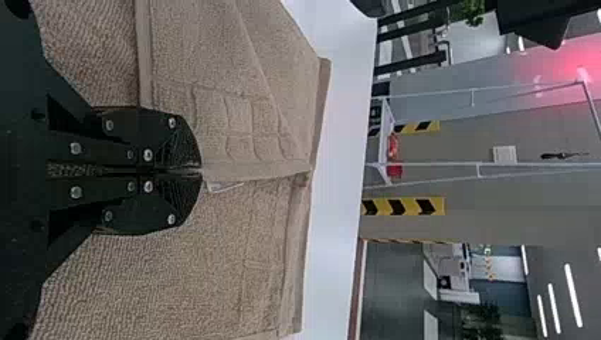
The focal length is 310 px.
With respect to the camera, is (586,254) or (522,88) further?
(586,254)

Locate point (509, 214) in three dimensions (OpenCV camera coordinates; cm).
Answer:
(124.5, 28.0, 185.9)

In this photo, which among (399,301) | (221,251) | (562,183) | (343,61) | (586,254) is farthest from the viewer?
(586,254)

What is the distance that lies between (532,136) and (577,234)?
701 millimetres

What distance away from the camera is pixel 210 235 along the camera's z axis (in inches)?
8.98

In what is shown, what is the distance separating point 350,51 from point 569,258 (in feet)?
28.006

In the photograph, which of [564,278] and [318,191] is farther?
[564,278]

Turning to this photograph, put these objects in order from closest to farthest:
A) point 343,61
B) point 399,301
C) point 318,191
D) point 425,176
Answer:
point 318,191
point 343,61
point 425,176
point 399,301

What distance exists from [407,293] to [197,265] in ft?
16.590

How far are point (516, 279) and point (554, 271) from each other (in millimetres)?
5654

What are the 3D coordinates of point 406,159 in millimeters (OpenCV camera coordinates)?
(728, -67, 2219)

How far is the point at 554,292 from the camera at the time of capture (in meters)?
7.754

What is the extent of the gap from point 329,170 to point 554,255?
9.805m

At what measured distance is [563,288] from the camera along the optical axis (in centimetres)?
720.1

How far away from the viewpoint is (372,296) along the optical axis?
3164mm

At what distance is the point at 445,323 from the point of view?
27.833 feet

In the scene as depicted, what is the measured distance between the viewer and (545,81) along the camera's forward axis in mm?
2132

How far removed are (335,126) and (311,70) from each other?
11.5 centimetres

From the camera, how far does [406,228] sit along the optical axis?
2410mm

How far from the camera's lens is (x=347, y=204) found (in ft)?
1.573

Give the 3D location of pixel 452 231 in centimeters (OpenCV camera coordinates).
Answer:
(109.4, 46.7, 227.0)

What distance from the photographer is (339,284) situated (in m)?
0.427

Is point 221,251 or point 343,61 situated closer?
point 221,251
